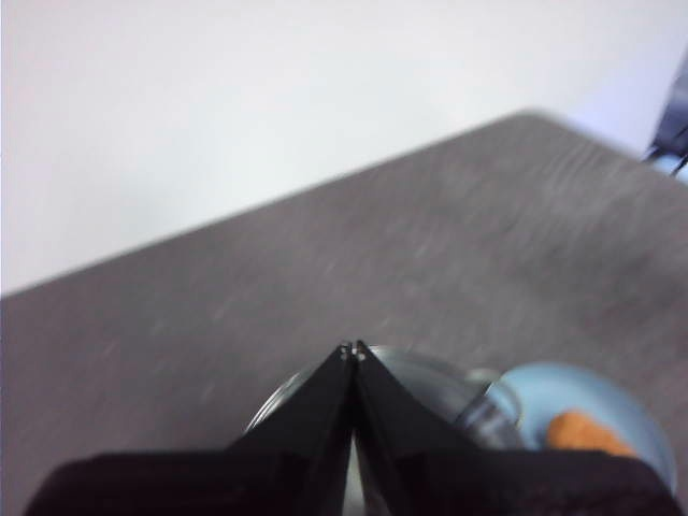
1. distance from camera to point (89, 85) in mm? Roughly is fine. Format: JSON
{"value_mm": 661}
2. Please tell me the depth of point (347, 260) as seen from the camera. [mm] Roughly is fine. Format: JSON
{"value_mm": 800}
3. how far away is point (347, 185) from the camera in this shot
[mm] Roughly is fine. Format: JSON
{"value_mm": 978}
